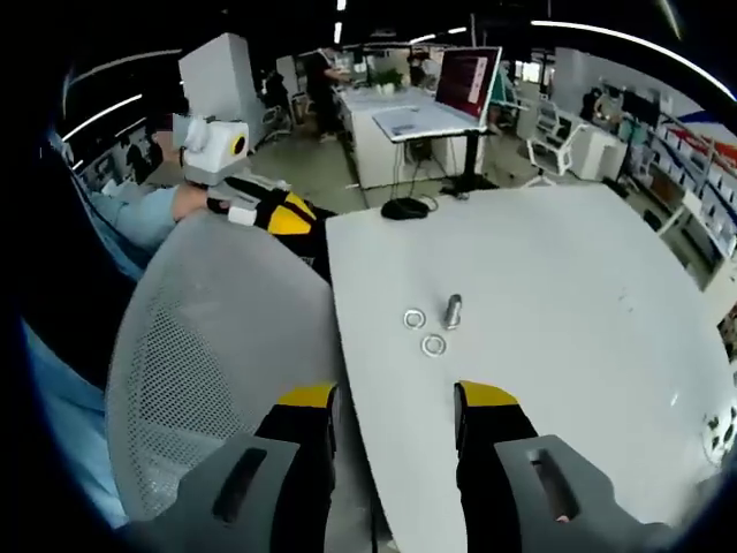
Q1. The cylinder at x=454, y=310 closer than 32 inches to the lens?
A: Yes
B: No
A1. A: Yes

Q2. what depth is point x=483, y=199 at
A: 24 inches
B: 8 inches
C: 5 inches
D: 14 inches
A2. A: 24 inches

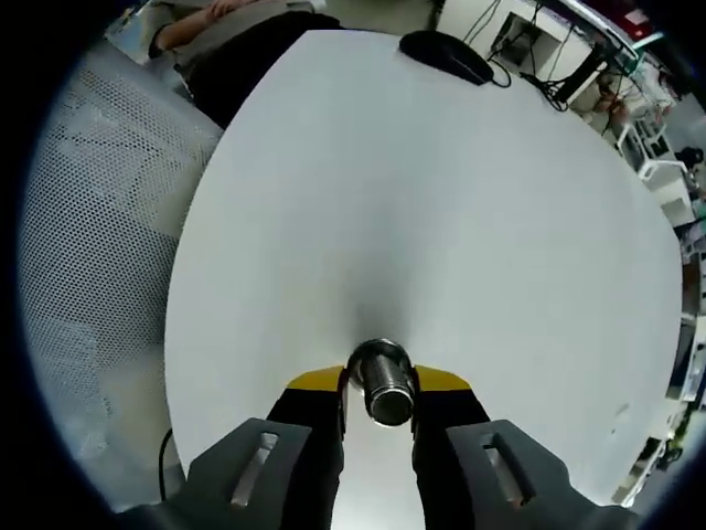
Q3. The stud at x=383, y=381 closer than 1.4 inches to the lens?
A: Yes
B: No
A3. B: No

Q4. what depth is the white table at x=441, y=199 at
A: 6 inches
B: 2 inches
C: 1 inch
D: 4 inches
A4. A: 6 inches

